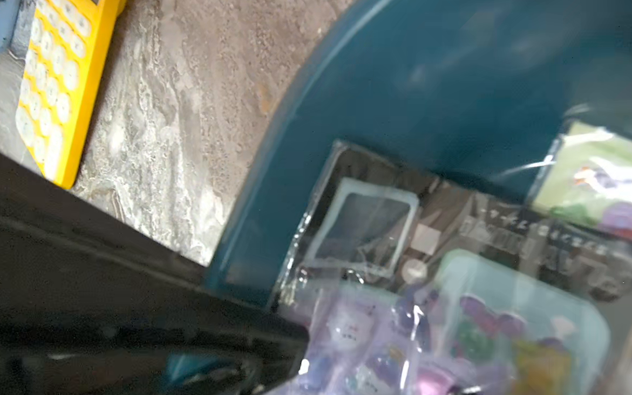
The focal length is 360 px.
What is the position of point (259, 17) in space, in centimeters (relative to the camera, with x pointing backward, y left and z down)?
(-17.3, 2.3, -7.4)

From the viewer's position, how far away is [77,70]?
0.794 feet

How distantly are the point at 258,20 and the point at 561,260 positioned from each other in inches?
6.01

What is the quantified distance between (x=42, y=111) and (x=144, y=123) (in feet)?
0.310

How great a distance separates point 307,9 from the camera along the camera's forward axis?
15.7cm

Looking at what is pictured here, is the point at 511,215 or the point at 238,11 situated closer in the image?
the point at 511,215

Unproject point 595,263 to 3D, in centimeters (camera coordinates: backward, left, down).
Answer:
(-7.7, -6.7, 1.4)

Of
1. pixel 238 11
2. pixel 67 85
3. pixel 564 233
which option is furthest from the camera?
pixel 67 85

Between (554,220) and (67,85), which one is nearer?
(554,220)

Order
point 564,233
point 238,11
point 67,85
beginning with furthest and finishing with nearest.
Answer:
point 67,85, point 238,11, point 564,233

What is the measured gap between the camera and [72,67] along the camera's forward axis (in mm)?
246

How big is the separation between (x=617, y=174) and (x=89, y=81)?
10.38 inches

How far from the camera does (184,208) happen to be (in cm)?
19.7

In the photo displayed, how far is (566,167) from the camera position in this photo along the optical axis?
3.26 inches

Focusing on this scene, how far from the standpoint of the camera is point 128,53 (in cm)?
23.8

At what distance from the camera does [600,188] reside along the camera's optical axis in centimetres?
7.8

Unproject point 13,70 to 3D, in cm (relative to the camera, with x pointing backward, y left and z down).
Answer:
(-34.0, 23.8, -9.3)

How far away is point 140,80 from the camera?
0.228 m

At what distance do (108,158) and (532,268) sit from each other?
0.242 m

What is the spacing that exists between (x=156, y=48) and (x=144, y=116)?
3.5 cm

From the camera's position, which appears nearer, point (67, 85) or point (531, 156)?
point (531, 156)

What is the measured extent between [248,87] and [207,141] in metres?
0.034

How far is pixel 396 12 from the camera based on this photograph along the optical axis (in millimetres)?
66
